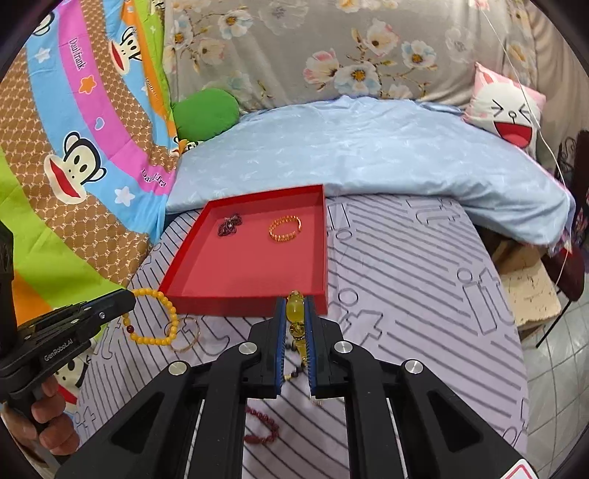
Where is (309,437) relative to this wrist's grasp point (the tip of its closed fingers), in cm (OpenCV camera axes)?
(1.3, 15.4, 4.2)

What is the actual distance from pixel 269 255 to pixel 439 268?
10.38 inches

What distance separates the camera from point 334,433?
6.69 inches

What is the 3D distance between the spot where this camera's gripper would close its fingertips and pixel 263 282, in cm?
20.5

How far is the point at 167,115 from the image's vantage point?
779mm

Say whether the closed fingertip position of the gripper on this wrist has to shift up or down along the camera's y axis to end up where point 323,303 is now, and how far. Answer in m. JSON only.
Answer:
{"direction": "down", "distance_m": 0.025}

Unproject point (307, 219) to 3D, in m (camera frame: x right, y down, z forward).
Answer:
(0.022, -0.052, 0.415)

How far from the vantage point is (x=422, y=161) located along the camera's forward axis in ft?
1.467

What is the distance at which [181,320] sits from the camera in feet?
1.000

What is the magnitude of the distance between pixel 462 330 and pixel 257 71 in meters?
1.219

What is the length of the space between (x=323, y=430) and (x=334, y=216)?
33.8 centimetres

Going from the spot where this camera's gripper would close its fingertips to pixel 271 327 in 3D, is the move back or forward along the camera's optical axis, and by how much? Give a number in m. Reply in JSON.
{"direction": "back", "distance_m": 0.037}

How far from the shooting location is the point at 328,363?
7.4cm

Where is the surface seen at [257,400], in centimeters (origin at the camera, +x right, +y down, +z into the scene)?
(-4.3, 16.9, 21.0)

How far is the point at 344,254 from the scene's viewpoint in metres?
0.337

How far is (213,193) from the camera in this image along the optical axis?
1.609 ft

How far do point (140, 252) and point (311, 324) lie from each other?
51.3 cm

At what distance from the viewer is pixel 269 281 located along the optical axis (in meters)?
0.328

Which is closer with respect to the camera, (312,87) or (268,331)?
(268,331)

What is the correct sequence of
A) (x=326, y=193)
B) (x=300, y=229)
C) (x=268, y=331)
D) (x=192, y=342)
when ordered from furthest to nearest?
1. (x=326, y=193)
2. (x=300, y=229)
3. (x=192, y=342)
4. (x=268, y=331)

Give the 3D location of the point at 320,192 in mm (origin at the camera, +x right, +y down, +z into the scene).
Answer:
(46, -104, 416)

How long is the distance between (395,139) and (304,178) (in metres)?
0.325

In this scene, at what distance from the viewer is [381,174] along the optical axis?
42.5cm

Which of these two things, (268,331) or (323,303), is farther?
(323,303)

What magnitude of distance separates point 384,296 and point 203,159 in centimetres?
71.5

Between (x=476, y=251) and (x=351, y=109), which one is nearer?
(x=476, y=251)

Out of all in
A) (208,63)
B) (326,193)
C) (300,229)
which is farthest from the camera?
(208,63)
